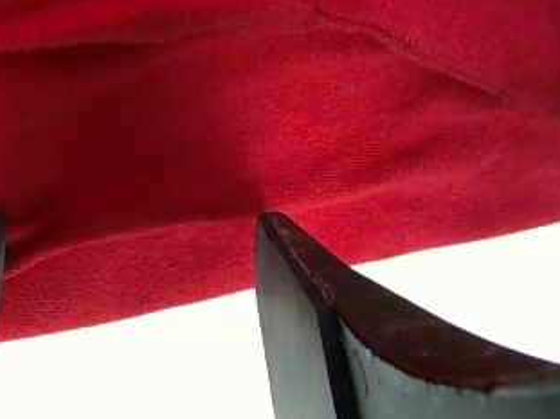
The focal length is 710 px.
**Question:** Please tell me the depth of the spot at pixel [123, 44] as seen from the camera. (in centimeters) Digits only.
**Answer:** 12.4

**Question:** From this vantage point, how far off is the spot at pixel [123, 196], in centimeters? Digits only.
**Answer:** 14.1

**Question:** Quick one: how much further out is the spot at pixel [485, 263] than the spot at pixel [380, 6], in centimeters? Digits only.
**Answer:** 9.0

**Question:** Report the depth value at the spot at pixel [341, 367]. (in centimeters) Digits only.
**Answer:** 8.4

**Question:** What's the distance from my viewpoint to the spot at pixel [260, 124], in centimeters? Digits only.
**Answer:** 14.5

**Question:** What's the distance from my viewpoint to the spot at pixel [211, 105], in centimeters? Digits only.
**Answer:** 13.9

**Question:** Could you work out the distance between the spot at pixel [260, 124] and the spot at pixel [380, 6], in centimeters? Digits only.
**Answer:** 3.3

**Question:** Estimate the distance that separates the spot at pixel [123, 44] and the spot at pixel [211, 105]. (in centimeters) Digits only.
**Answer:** 2.3

